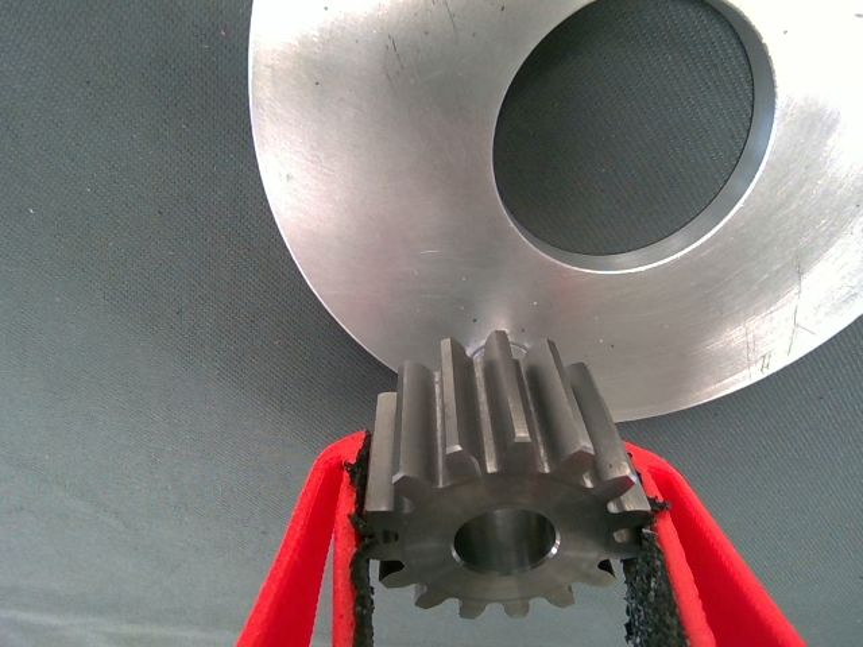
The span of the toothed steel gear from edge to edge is 3.8 centimeters.
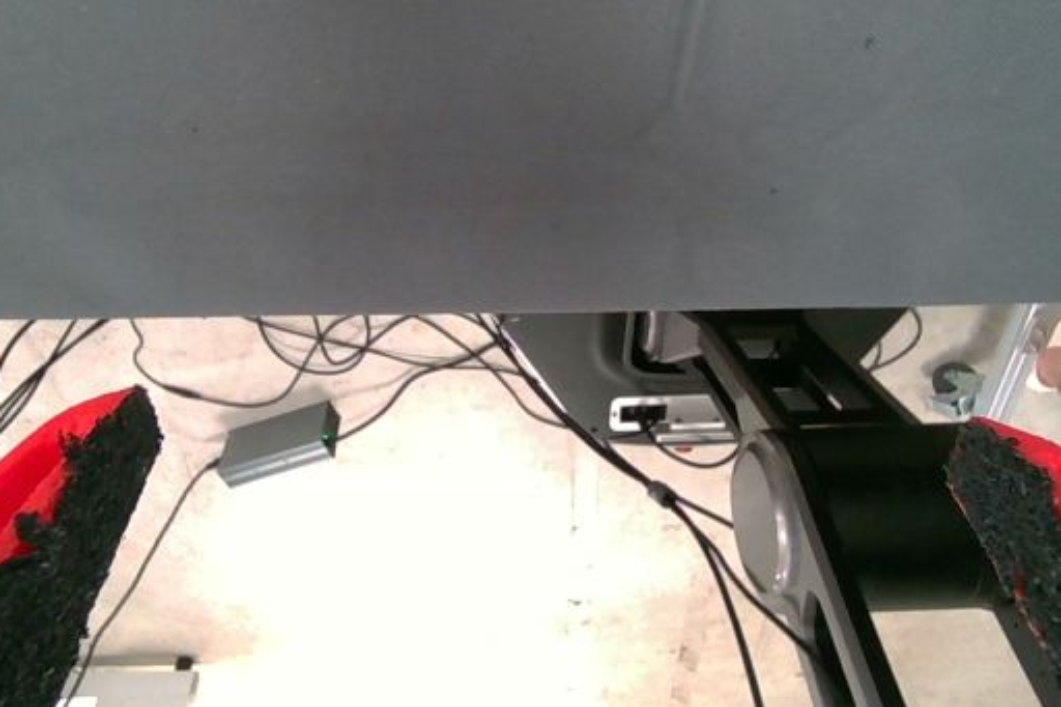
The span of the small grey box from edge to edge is 9.9 centimeters.
